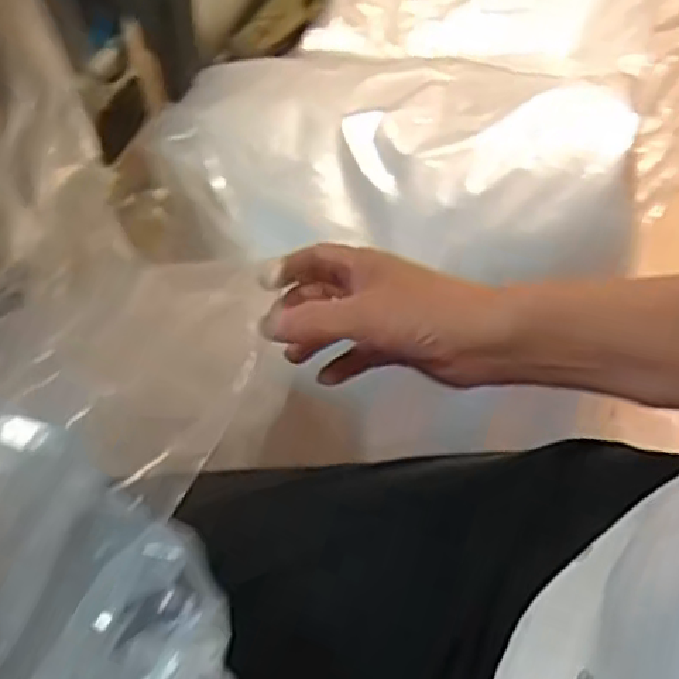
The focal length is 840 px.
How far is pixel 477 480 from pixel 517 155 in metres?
0.57

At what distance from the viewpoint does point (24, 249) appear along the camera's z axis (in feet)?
1.61

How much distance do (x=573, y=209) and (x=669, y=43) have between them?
1.11 metres

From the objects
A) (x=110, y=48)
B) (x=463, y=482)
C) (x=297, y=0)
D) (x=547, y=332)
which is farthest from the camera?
(x=297, y=0)

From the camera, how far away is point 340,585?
0.44m

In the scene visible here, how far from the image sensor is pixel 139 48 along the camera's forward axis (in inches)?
47.79

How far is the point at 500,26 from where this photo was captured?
1.80 metres

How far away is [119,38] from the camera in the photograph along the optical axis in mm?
1152

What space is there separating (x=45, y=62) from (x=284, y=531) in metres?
0.36

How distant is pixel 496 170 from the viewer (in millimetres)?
936

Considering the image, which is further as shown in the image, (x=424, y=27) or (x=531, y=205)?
(x=424, y=27)

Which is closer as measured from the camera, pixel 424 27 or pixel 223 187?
pixel 223 187

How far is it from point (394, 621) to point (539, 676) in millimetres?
123

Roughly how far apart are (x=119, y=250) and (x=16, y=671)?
1.454ft

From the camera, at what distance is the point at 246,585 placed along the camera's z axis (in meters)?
0.43

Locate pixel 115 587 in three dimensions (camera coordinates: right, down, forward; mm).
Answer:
(-83, 91, 304)

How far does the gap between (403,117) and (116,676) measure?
839mm

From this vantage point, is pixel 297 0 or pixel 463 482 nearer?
pixel 463 482

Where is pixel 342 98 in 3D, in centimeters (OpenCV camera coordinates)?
(0.3, -30.5, 105.9)

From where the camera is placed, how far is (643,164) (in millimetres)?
1518

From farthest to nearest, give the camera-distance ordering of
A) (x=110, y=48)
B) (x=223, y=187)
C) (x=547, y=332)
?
(x=110, y=48), (x=223, y=187), (x=547, y=332)

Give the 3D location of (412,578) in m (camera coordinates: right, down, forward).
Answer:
(0.039, 0.127, 0.445)

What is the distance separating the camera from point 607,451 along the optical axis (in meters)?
0.47
